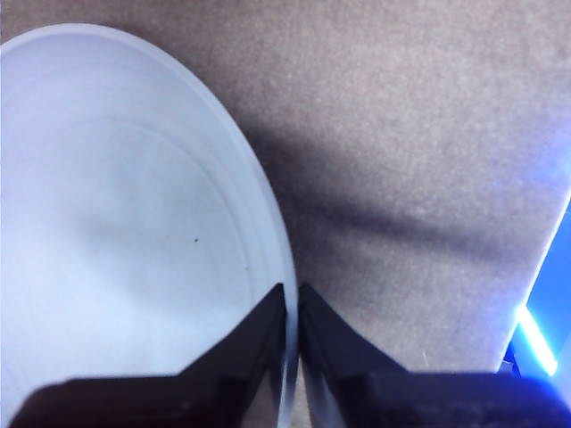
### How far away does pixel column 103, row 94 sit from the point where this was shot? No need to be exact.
Approximately 16 cm.

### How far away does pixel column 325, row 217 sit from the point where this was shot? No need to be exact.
Approximately 16 cm.

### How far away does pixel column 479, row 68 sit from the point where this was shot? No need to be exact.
Approximately 14 cm.

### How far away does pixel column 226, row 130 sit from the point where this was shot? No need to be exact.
Approximately 14 cm.

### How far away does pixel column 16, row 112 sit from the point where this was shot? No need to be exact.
Approximately 17 cm.

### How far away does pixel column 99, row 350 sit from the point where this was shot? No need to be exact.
Approximately 18 cm.

